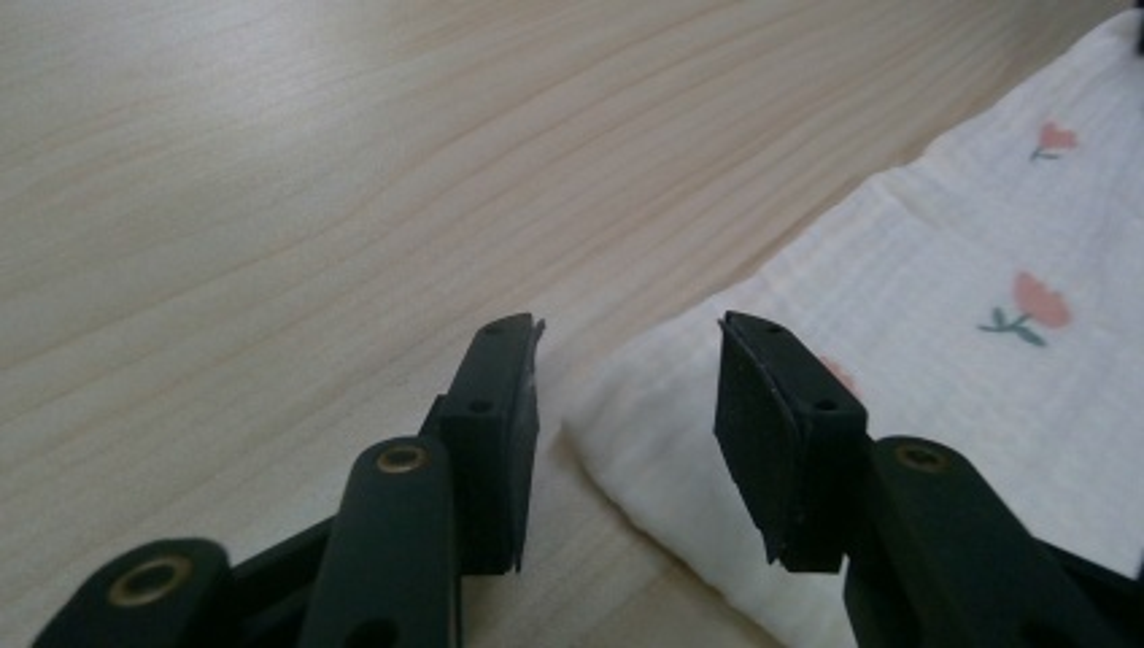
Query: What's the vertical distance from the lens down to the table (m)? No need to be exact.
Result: 0.11 meters
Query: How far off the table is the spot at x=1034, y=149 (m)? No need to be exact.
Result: 0.00 meters
